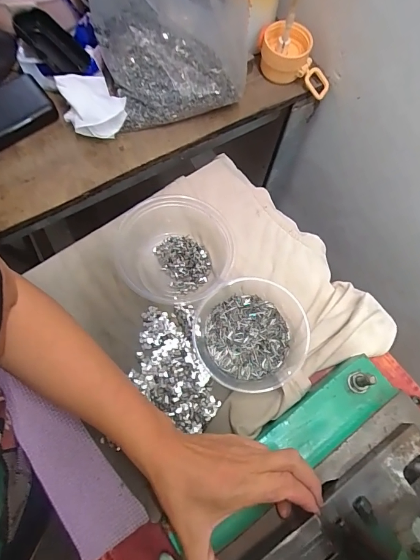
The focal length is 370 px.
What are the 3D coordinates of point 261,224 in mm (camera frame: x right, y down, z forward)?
(70, -76, 499)

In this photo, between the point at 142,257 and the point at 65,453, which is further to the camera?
the point at 142,257

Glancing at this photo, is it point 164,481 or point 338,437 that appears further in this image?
point 338,437

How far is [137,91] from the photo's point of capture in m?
0.468

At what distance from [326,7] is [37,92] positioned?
0.397 m

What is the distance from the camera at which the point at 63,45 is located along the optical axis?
529 mm

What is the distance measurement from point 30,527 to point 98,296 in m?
0.261

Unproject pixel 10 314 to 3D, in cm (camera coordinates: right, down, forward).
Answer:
(-17.1, 3.0, 31.3)

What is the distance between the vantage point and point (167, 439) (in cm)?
31.1

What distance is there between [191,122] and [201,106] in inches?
1.04

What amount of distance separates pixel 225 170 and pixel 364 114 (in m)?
0.223

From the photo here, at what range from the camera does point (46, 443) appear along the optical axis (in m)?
0.391

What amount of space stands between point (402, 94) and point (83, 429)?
1.859ft

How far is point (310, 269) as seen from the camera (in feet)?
1.553

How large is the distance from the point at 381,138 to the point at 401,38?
0.139 m

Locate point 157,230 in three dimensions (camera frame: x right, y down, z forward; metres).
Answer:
(-0.070, -0.066, 0.485)

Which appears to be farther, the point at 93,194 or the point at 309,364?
the point at 93,194

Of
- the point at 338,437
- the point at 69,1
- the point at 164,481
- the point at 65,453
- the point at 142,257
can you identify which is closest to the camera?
the point at 164,481

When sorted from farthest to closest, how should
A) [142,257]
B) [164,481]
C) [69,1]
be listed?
1. [69,1]
2. [142,257]
3. [164,481]

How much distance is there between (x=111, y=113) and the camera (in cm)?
46.6

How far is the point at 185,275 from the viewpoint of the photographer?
1.505 ft

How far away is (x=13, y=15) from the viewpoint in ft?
1.672

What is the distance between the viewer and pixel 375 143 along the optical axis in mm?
559
